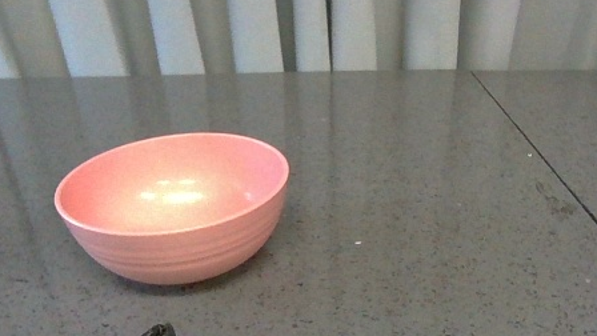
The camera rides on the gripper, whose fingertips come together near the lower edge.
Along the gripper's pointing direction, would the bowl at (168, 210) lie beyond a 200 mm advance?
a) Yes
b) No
a) Yes
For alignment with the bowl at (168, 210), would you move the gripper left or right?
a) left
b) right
a) left
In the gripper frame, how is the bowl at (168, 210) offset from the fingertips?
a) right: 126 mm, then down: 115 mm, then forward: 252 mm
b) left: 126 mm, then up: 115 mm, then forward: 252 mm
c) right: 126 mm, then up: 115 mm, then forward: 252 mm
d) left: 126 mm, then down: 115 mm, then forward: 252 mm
d) left: 126 mm, then down: 115 mm, then forward: 252 mm
